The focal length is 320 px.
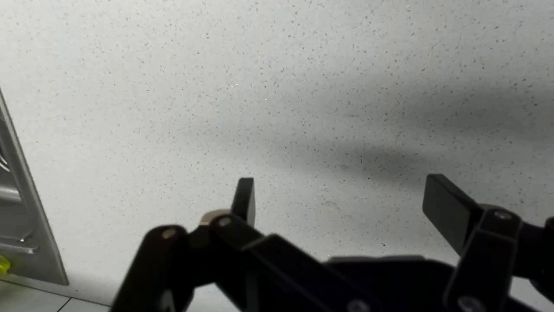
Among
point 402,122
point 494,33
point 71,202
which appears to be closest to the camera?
point 494,33

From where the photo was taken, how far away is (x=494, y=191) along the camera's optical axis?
1.255 ft

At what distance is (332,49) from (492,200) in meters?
0.27

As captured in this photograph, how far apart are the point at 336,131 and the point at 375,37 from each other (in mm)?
117

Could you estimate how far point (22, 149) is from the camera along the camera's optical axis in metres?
0.54

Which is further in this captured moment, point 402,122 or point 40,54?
point 40,54

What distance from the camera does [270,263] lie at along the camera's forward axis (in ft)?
0.28

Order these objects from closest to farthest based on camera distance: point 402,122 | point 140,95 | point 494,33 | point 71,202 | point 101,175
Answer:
point 494,33
point 402,122
point 140,95
point 101,175
point 71,202

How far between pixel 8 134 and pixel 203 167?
351 millimetres

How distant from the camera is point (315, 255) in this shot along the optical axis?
489 millimetres

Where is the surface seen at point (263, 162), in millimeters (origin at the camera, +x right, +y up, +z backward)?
(-23, -14, -440)

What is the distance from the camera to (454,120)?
360mm

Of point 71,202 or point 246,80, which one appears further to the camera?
point 71,202

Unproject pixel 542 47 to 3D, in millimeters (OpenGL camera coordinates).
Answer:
(260, 104, -313)

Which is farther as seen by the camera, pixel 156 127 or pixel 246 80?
pixel 156 127

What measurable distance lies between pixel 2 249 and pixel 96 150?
1.317 ft

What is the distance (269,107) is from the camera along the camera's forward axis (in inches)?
15.91

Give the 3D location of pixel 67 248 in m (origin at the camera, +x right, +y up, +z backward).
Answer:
(-0.420, -0.190, -0.624)

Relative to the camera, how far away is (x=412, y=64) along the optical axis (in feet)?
1.13

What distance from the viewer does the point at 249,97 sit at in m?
0.41

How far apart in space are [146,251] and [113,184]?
0.49 metres

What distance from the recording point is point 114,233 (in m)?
0.57

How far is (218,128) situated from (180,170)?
0.10m
